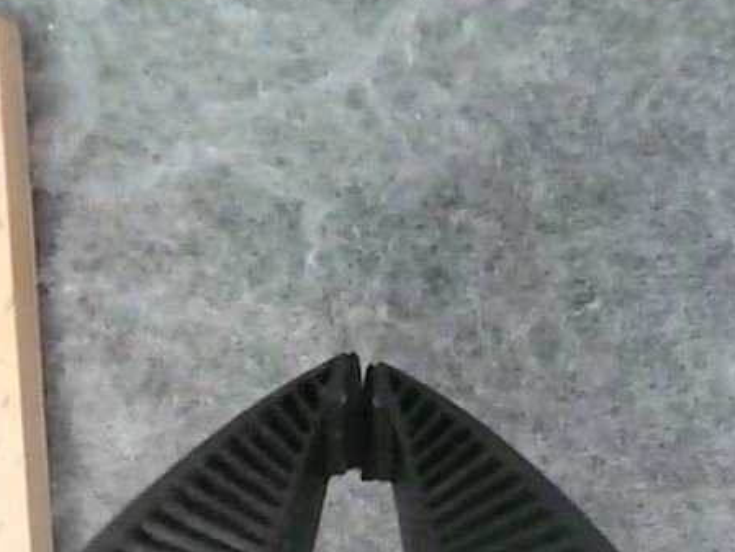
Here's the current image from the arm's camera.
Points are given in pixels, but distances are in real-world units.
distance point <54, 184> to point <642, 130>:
4 in
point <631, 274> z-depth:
5 in
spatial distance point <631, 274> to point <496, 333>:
1 in
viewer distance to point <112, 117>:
5 in
